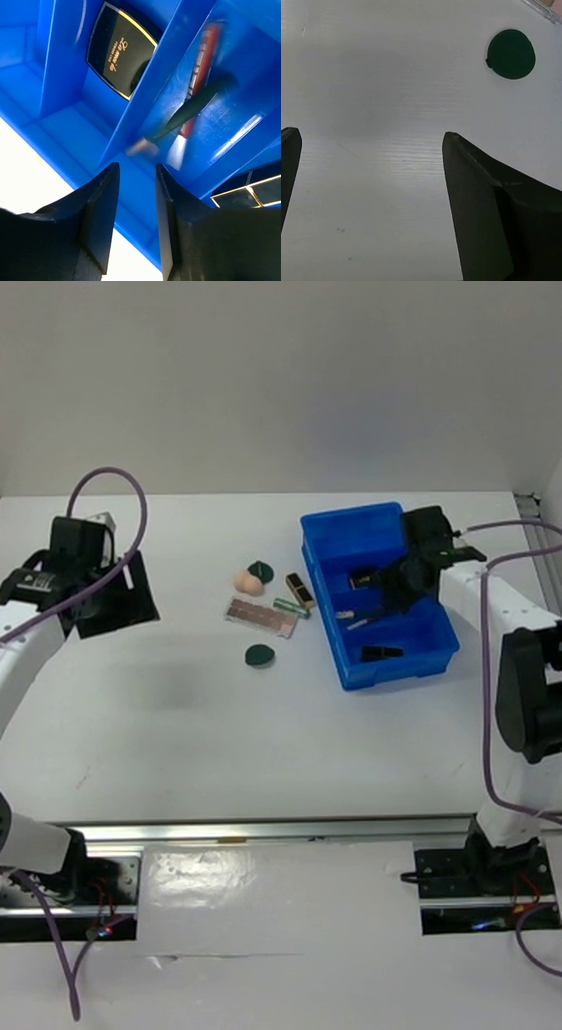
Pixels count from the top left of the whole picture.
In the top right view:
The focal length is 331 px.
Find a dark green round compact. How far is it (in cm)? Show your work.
Location: (511, 53)
Opposite edges: (494, 71), (527, 38)
Span in the image = sqrt((527 - 494)^2 + (71 - 38)^2) = 47 px
Real span ≈ 5.1 cm
Depth = focal length * real span / span in the image = 331 * 5.1 / 47 = 35.9 cm
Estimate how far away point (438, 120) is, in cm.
34.9
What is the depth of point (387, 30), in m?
0.311
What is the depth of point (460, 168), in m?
0.114
